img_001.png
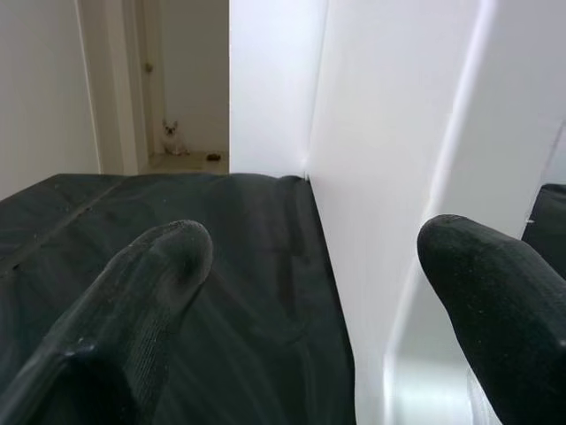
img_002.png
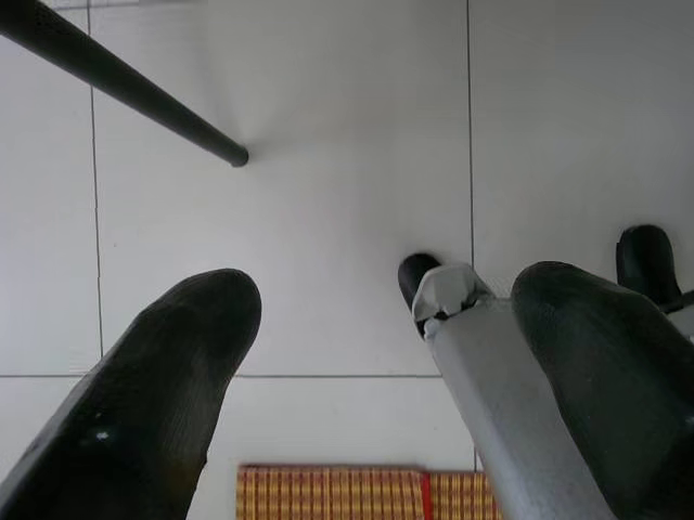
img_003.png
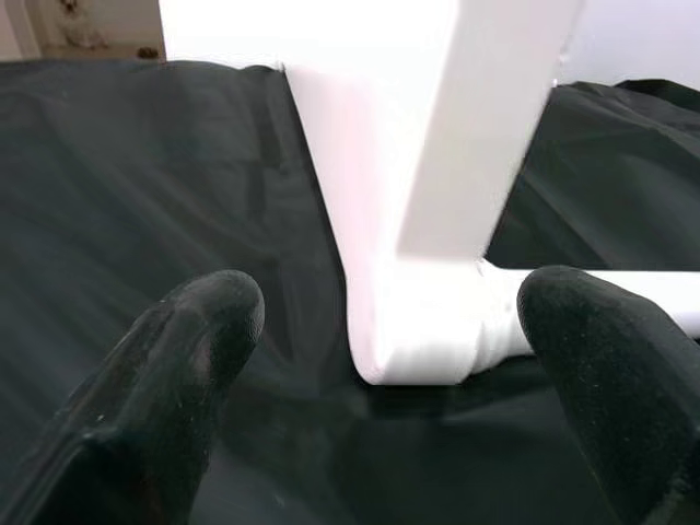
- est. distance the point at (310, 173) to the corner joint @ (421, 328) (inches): 7.1
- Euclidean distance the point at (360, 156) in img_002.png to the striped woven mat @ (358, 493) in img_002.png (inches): 19.1
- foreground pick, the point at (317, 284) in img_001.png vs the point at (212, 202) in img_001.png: point at (317, 284) in img_001.png
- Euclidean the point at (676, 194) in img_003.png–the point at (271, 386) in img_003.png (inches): 14.3
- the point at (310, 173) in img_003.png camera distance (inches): 11.9
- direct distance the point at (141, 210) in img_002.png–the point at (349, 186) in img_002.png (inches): 12.4
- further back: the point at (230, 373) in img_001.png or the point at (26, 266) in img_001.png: point at (26, 266) in img_001.png
